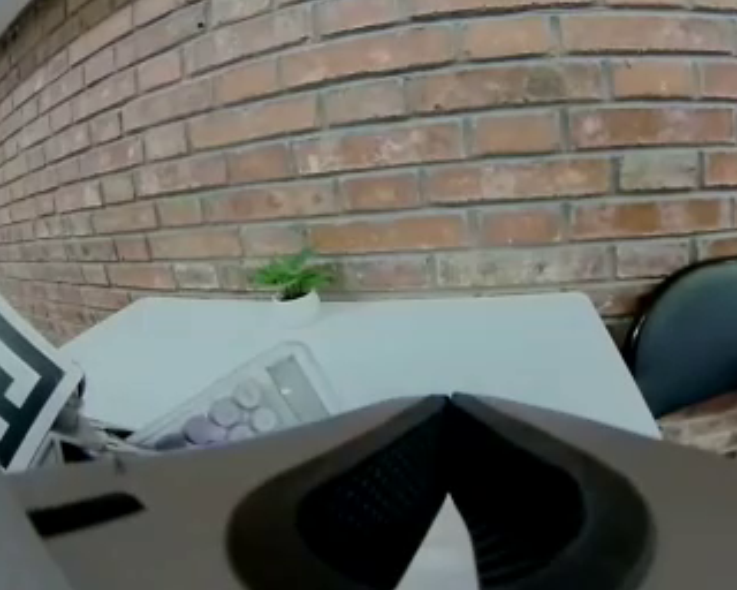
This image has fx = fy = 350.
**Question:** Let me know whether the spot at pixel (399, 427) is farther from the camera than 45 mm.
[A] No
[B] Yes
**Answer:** [B] Yes

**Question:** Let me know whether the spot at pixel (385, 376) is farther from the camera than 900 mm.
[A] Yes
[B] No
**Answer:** [B] No

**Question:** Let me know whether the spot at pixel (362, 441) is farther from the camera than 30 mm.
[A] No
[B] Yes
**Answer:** [B] Yes

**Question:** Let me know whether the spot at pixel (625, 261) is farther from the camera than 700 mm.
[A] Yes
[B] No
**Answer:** [B] No

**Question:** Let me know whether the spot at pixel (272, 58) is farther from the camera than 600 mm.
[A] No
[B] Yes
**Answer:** [A] No

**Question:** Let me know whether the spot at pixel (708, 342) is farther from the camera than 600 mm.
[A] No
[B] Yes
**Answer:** [A] No

